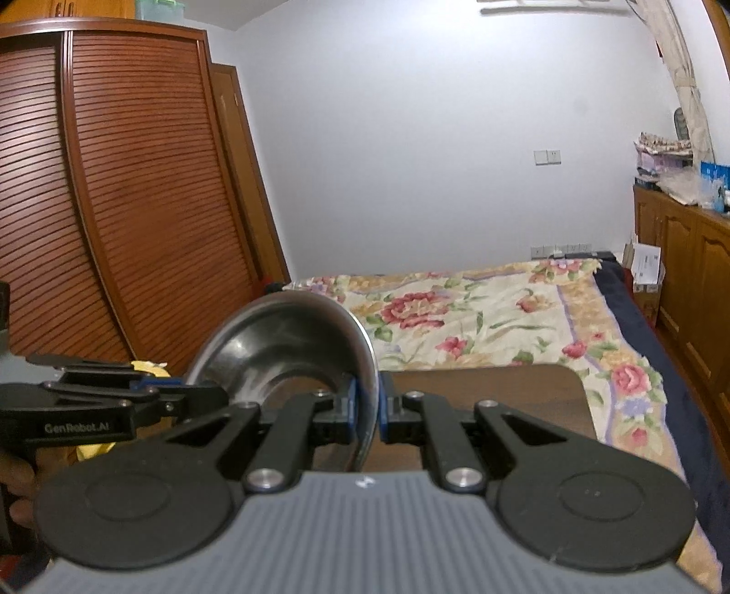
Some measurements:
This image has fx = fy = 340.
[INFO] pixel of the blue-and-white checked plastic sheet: not in the image
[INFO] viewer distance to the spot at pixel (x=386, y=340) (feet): 3.6
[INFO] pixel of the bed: (x=479, y=311)
